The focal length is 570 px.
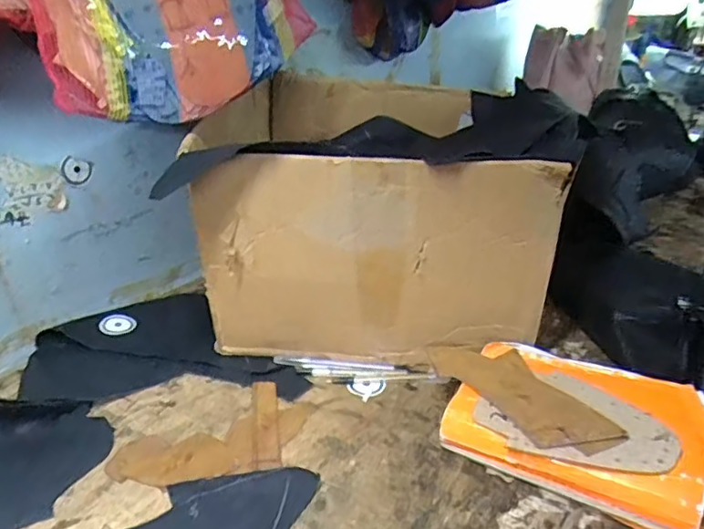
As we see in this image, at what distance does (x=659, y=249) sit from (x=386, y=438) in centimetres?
56.5

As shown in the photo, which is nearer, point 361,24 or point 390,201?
point 390,201

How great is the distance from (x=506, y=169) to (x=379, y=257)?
14.2 cm

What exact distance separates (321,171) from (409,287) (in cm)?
14.9

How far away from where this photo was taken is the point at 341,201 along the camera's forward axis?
513 mm

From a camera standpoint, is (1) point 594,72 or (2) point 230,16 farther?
(1) point 594,72

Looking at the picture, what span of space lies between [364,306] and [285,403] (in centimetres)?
12.4

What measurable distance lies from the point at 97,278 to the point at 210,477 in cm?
33.7

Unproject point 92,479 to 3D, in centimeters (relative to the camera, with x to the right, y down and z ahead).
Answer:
(-22.1, 18.3, 48.7)

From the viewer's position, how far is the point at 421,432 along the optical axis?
52.9cm

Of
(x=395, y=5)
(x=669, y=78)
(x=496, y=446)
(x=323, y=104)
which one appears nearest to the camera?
(x=496, y=446)

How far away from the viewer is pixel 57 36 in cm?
45.4

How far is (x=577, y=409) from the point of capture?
0.478 metres

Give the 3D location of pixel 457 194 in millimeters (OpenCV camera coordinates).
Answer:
(95, -63, 514)

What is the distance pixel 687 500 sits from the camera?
408 millimetres

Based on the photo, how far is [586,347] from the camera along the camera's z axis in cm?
64.8

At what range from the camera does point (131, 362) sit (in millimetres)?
627

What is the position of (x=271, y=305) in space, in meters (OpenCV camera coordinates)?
(-0.083, 0.043, 0.587)

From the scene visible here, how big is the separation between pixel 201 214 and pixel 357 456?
0.876 ft

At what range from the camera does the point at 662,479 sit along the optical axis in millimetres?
419

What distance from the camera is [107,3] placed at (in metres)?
0.465

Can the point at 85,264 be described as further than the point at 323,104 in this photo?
No

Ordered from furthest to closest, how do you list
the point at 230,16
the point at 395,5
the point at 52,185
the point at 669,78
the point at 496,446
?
1. the point at 669,78
2. the point at 395,5
3. the point at 52,185
4. the point at 230,16
5. the point at 496,446
